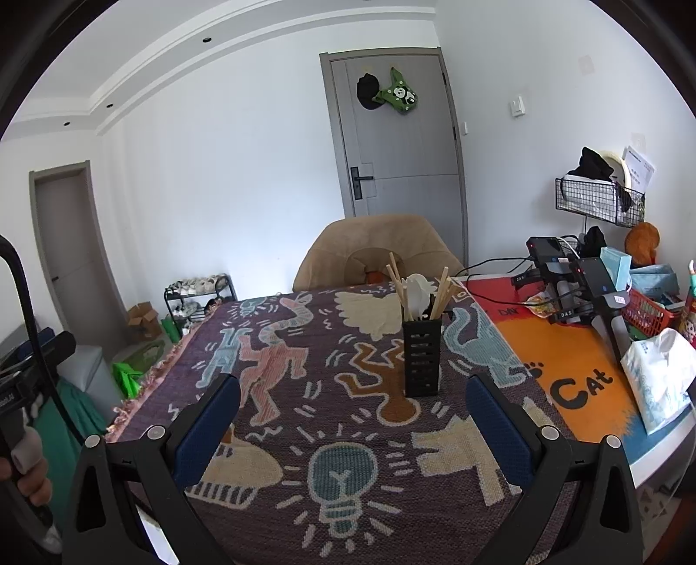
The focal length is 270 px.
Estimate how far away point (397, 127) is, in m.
1.54
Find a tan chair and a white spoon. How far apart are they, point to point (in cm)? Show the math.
Tan chair: pixel (379, 252), depth ≈ 88.7 cm
White spoon: pixel (416, 290), depth ≈ 34.3 cm
Offset in the image plane ≈ 14.5 cm
Depth offset = 88.7 - 34.3 = 54.4 cm
Total distance = sqrt(offset in the image plane^2 + depth offset^2) = sqrt(14.5^2 + 54.4^2) = 56.3 cm
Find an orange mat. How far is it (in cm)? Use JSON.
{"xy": [566, 370], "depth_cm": 31.9}
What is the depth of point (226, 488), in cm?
23.4
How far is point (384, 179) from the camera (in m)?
1.71
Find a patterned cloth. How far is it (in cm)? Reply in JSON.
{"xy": [305, 413], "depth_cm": 34.5}
